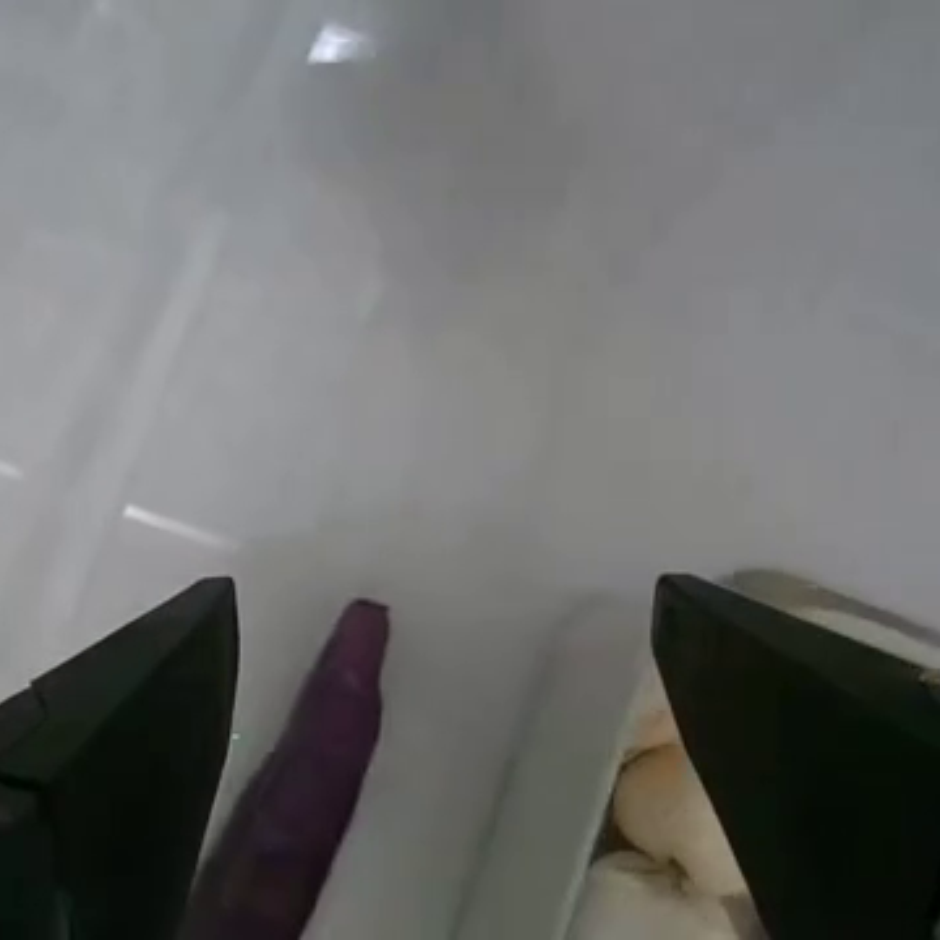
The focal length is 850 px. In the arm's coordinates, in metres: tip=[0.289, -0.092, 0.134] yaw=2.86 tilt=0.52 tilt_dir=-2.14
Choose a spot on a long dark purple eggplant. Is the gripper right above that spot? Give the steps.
Long dark purple eggplant: at (262, 878)
Going straight down, the gripper lands at: (332, 614)
Error right in the picture ≈ -0.019 m
Error up in the picture ≈ -0.065 m
Picture right, in the arm's axes = (cos(yaw), sin(yaw)) = (cos(2.86), sin(2.86)) = (-0.961, 0.278)
Picture up, in the arm's axes = (-sin(yaw), cos(yaw)) = (-0.278, -0.961)
Move = error right * picture right + error up * picture up = -0.019 * (-0.961, 0.278) + (-0.065) * (-0.278, -0.961) = (0.036, 0.057) m
Target = tip + move = (0.289, -0.092) + (0.036, 0.057) = (0.325, -0.035) m
Length of the move = sqrt(0.036^2 + 0.057^2) = 0.067 m
Lined up (within 0.02 m)? 0.067 >= 0.02, so no
